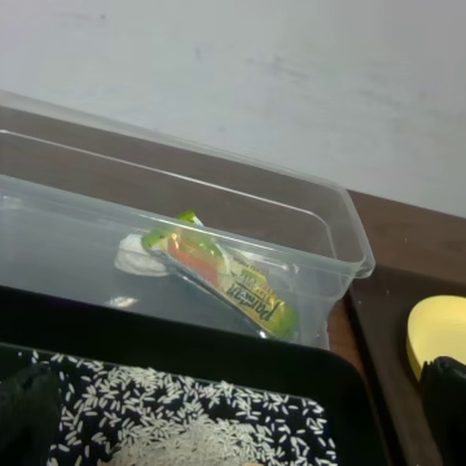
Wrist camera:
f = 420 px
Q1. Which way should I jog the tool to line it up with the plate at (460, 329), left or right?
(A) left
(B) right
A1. (B)

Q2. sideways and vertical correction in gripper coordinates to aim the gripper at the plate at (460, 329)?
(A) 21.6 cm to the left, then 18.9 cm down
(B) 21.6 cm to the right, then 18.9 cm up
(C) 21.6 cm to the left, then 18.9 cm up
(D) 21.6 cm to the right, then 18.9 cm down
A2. (D)

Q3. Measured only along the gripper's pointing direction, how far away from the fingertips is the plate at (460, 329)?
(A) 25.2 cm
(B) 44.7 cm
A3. (A)

